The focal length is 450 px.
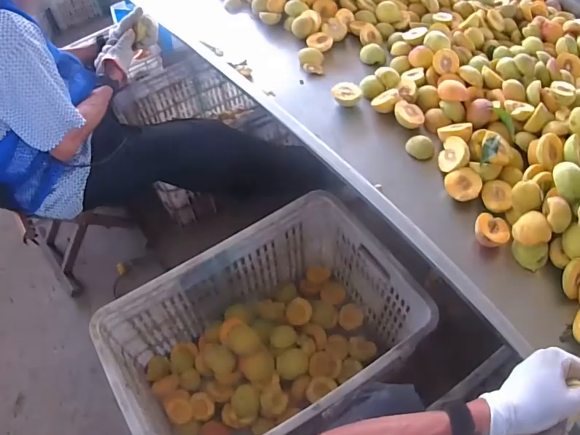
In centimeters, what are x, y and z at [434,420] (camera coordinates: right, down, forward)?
(14.2, 18.5, 37.0)

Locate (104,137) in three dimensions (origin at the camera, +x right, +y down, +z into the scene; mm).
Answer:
(-385, -170, 868)

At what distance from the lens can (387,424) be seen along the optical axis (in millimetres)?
374

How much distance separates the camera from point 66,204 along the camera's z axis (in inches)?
33.41

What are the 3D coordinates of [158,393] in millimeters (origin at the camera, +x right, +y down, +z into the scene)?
(-254, 360, 831)

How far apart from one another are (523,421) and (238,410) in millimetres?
597

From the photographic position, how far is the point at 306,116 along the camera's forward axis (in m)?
0.856

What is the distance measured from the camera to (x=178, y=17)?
1040 millimetres

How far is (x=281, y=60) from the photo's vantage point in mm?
1004

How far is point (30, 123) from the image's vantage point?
708 mm

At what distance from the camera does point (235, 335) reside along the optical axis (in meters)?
0.846

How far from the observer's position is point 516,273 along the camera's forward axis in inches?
26.50

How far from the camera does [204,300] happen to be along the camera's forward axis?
35.17 inches
